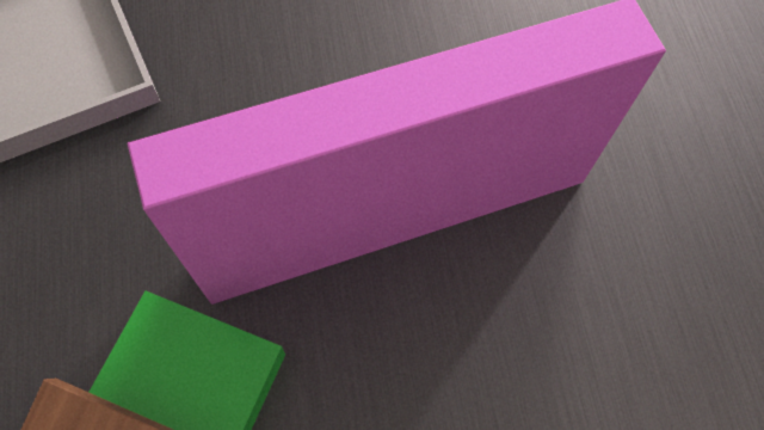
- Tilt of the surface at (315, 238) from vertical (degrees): 0
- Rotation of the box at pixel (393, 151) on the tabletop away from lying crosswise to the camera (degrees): 20
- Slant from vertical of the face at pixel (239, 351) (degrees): 90
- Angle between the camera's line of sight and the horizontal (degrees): 67
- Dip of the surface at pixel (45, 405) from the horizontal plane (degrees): 13
